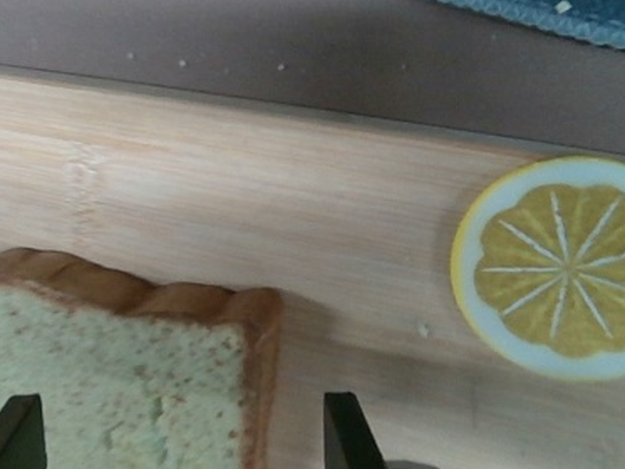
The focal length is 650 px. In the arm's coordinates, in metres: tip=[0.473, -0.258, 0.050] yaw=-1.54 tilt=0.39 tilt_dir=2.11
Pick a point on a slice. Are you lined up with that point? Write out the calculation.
Slice: pixel (89, 411)
Spot straight below the gripper: (215, 366)
Gap right in the image ≈ -0.044 m
Gap up in the image ≈ -0.027 m
Image right, in the arm's axes = (cos(yaw), sin(yaw)) = (cos(-1.54), sin(-1.54)) = (0.031, -1.000)
Image up, in the arm's axes = (-sin(yaw), cos(yaw)) = (1.000, 0.031)
Move = gap right * image right + gap up * image up = -0.044 * (0.031, -1.000) + (-0.027) * (1.000, 0.031) = (-0.028, 0.043) m
Target = tip + move = (0.473, -0.258) + (-0.028, 0.043) = (0.445, -0.215) m
Distance to move = sqrt((-0.028)^2 + 0.043^2) = 0.051 m
Lined up (within 0.02 m)? 0.051 >= 0.02, so no
